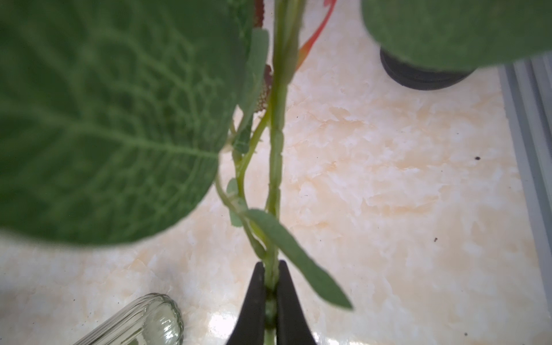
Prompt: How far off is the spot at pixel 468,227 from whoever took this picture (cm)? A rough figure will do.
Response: 21 cm

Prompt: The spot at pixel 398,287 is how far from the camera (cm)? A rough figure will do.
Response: 22 cm

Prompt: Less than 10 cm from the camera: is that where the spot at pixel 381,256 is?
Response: No

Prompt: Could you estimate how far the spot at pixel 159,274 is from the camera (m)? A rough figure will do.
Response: 0.33 m

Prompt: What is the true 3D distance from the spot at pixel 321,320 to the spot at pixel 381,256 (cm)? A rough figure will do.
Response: 11 cm

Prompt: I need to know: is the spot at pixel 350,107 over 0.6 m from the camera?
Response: No

